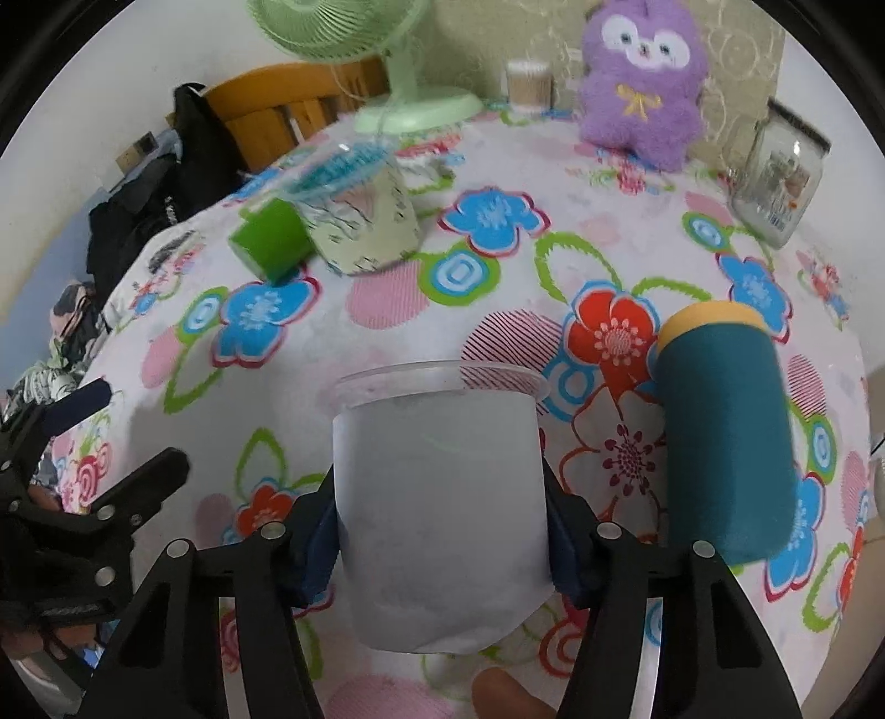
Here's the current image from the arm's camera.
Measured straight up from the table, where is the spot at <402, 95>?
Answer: approximately 3.8 cm
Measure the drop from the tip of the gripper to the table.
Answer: approximately 1.8 cm
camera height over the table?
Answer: approximately 14.9 cm
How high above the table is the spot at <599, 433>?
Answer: approximately 0.0 cm
